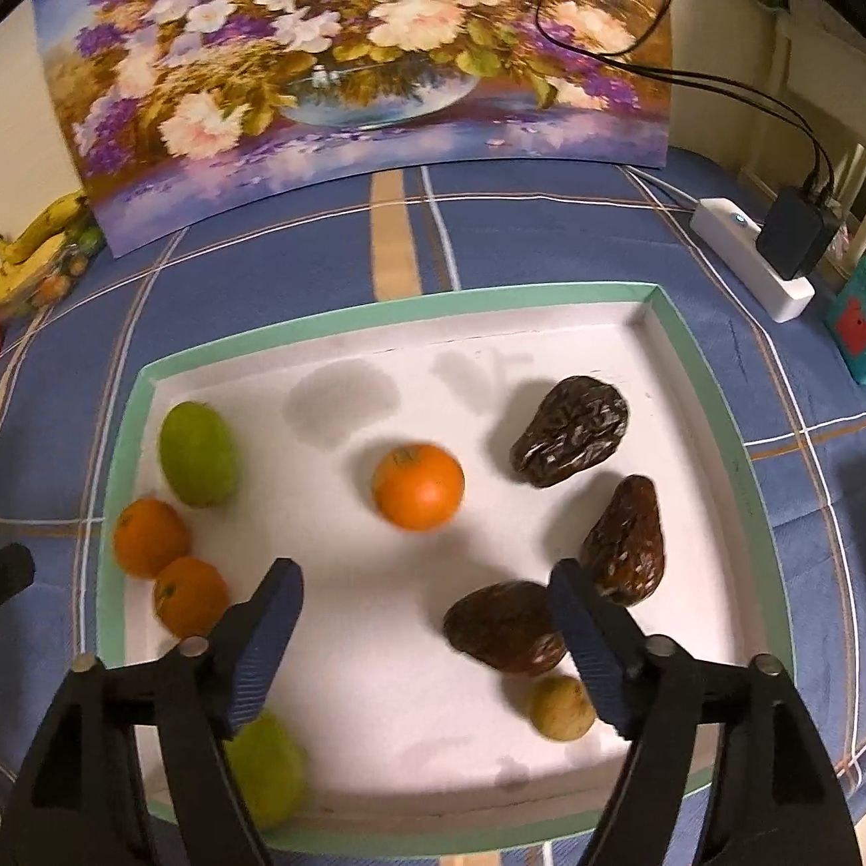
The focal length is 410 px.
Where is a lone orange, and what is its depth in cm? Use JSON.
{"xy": [418, 486], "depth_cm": 14.8}
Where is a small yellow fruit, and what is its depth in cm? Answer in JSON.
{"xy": [561, 707], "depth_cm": 11.5}
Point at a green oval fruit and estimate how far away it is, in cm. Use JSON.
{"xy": [198, 453], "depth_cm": 15.7}
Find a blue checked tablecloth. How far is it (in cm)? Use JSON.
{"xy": [305, 253], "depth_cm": 24.8}
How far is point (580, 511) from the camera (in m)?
0.165
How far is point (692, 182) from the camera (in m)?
0.282
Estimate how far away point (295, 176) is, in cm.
29.2
